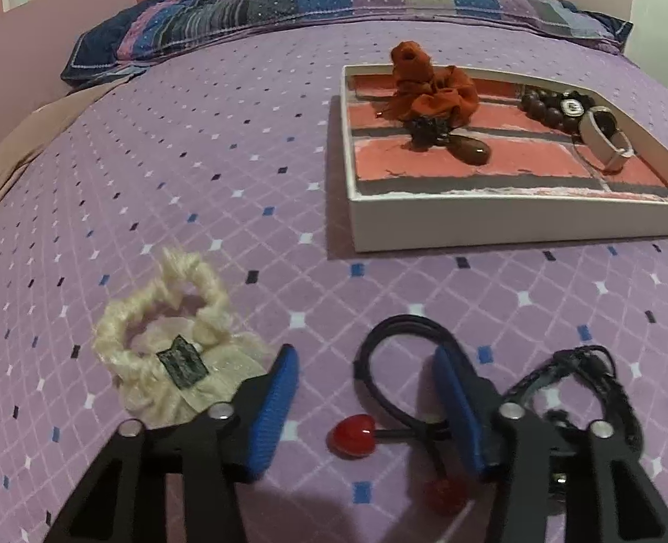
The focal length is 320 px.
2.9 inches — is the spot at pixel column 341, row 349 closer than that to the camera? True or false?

false

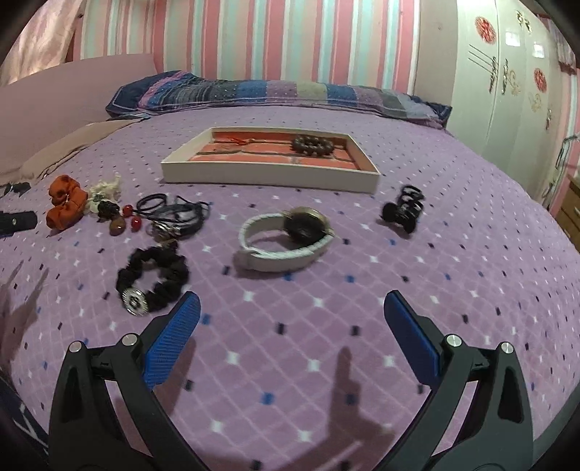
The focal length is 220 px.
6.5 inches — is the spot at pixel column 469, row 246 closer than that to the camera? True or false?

false

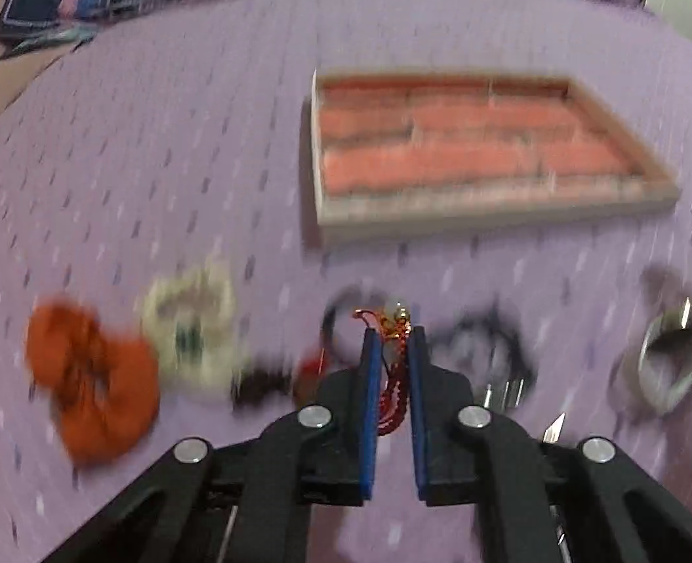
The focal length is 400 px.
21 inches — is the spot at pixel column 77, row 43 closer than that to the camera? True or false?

false

